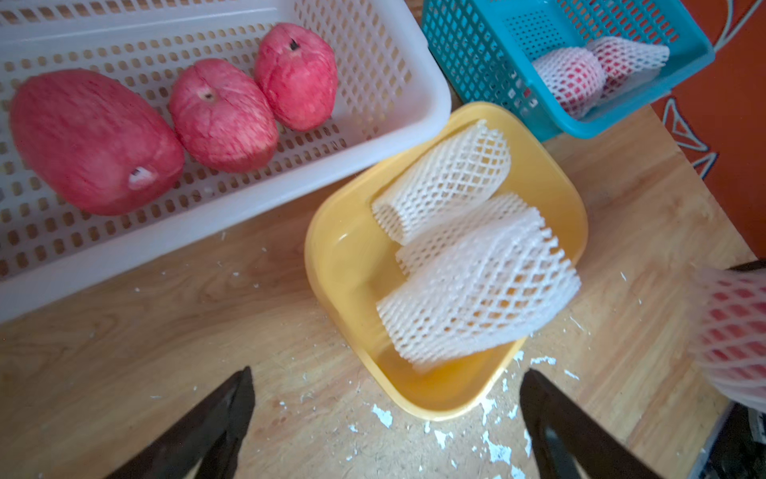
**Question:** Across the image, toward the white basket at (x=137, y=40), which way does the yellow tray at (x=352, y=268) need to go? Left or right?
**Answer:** left

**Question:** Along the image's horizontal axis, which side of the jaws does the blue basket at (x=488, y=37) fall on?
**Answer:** right

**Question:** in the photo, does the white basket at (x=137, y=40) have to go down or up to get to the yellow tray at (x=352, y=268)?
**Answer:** down

